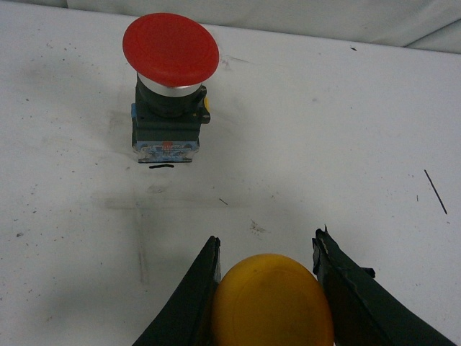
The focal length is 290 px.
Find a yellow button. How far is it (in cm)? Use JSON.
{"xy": [269, 303], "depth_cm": 7.6}
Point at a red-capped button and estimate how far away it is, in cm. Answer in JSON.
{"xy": [170, 50], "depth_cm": 11.2}
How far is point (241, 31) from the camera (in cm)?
24.1
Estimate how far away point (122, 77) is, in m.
0.191
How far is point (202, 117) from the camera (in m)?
0.143
